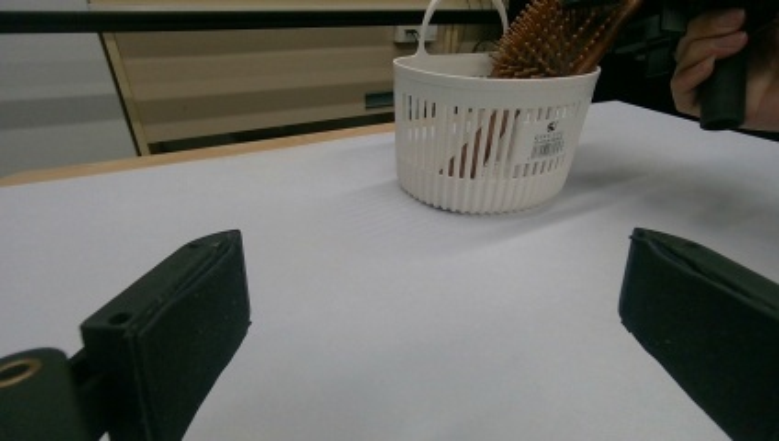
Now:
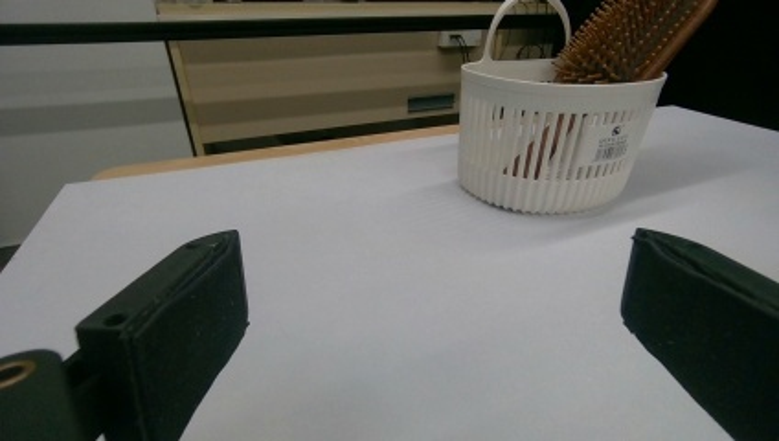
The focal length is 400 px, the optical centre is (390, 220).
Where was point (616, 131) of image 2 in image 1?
[551, 127]
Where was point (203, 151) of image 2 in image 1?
[147, 151]
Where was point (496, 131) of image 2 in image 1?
[430, 129]
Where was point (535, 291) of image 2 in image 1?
[468, 298]
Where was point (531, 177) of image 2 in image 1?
[468, 176]
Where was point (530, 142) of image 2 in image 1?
[464, 140]
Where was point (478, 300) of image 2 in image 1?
[407, 311]
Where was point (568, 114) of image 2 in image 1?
[501, 110]
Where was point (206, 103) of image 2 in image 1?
[149, 100]
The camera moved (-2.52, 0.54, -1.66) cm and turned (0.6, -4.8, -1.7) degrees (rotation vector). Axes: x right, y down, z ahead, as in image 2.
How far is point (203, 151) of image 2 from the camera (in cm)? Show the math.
In image 1: (147, 151)
Lens distortion: small
Corrected for the turn = (147, 151) rotated by (-0.6, 4.8, 1.7) degrees = (193, 152)
Parallax in x = 193 − 203 = -10 px
Pixels from centre = 193 − 390 = -197 px
Depth = (focal length × move right − pixels from centre × move ahead) ÷ parallax = (400 × (-2.52) − (-197) × (-1.66)) ÷ (-10) = (-1008 − 327.02) ÷ (-10) = -1335.02 ÷ (-10) = 133.5 cm
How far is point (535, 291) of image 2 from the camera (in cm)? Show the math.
In image 1: (468, 298)
Lens distortion: small
Corrected for the turn = (468, 298) rotated by (-0.6, 4.8, 1.7) degrees = (501, 307)
Parallax in x = 501 − 535 = -34 px
Pixels from centre = 501 − 390 = 111 px
Depth = (focal length × move right − pixels from centre × move ahead) ÷ parallax = (400 × (-2.52) − 111 × (-1.66)) ÷ (-34) = (-1008 − (-184.26)) ÷ (-34) = -823.74 ÷ (-34) = 24.2 cm
